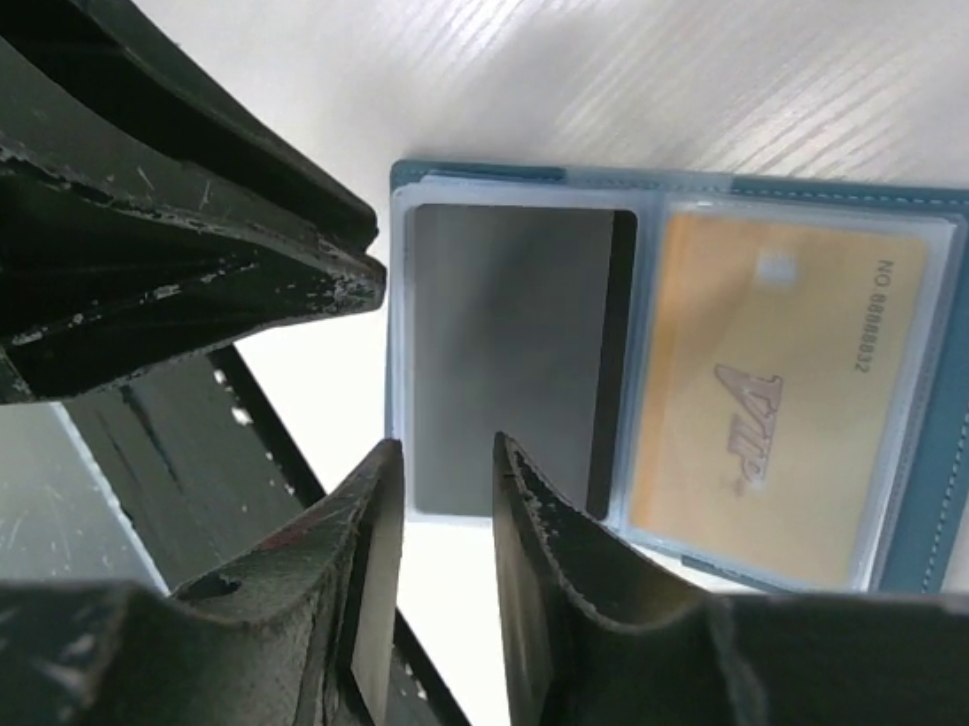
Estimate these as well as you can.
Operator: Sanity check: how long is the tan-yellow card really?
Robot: About 3.4 inches.
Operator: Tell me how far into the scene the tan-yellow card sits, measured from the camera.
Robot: About 6.3 inches.
